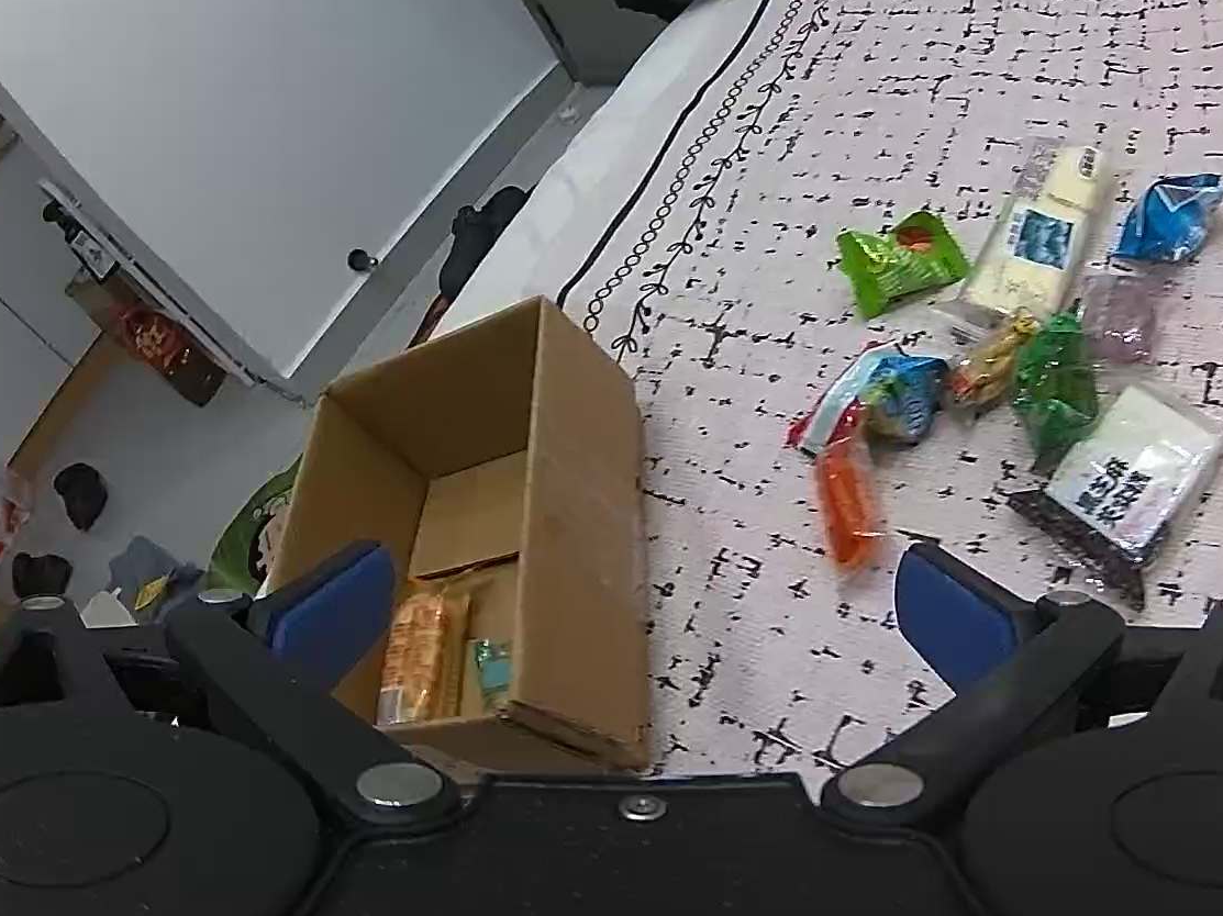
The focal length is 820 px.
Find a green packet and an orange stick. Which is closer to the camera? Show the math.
Green packet: at (900, 259), depth ≈ 38.4 cm
Orange stick: at (847, 506), depth ≈ 31.8 cm
Comparison: 31.8 < 38.4
Closer to the camera: orange stick
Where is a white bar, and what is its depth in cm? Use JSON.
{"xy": [1043, 232], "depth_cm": 34.8}
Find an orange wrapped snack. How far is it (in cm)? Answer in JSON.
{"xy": [422, 644], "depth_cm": 37.2}
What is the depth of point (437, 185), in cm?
160.8
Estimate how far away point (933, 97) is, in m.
0.472
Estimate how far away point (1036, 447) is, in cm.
28.8
